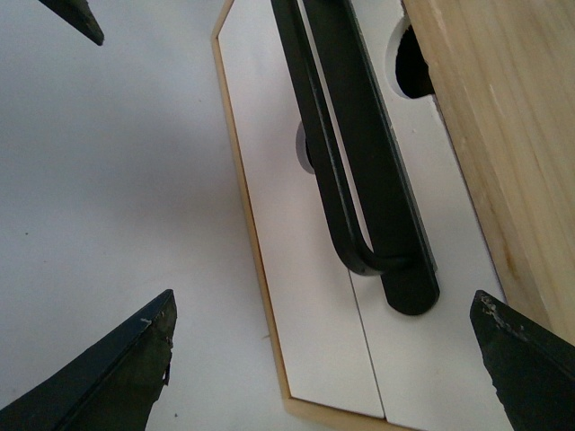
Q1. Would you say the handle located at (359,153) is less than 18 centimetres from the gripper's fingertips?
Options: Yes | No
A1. Yes

